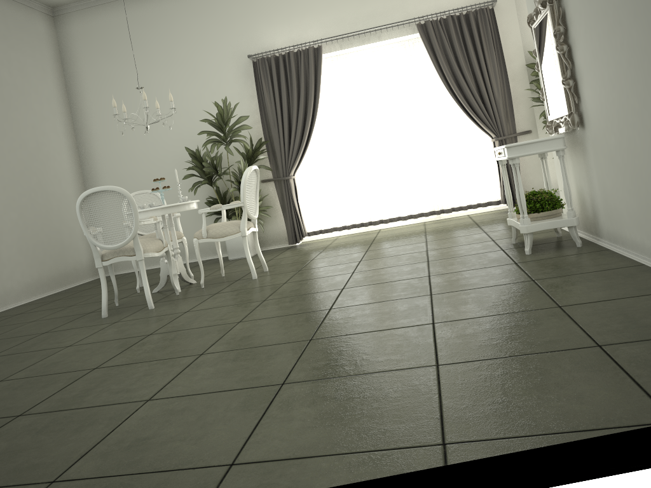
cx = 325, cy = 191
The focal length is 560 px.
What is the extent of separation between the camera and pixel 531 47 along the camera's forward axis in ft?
24.5

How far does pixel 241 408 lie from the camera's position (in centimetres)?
206

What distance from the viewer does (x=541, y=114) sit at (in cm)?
671

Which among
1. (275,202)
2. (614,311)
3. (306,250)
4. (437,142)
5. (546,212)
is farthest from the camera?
(275,202)

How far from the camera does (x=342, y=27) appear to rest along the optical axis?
24.8ft

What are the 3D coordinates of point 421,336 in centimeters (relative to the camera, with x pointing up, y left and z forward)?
(-66, -43, 254)

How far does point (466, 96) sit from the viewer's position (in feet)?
23.2

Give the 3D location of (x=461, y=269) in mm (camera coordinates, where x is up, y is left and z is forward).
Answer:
(-550, -947, 3916)

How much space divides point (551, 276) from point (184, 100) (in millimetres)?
6054

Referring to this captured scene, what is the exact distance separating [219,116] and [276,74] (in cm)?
108

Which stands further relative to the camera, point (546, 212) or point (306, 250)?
point (306, 250)

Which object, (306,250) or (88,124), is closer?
(306,250)

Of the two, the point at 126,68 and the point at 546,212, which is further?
the point at 126,68

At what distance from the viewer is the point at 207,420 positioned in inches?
78.9

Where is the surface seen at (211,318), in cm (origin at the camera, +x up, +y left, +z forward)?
(-86, 77, 381)

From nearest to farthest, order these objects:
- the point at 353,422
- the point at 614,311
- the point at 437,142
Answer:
the point at 353,422, the point at 614,311, the point at 437,142

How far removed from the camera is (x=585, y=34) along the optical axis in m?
3.52

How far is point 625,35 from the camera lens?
2.90 m

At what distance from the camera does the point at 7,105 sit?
7.00 meters

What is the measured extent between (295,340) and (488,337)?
0.99 m

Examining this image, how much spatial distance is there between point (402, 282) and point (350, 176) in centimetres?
380

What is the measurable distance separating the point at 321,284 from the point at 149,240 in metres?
1.63

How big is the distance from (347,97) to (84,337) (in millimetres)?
4687
